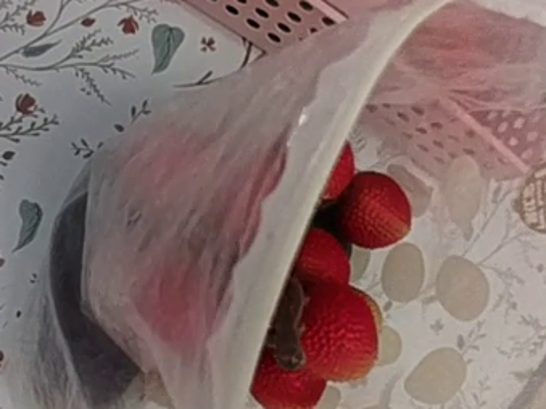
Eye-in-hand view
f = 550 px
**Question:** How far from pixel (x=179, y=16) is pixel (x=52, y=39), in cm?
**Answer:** 7.9 cm

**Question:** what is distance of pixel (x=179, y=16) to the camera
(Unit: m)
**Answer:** 0.319 m

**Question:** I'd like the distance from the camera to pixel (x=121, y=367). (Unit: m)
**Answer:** 0.270 m

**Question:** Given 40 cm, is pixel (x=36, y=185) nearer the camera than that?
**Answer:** yep

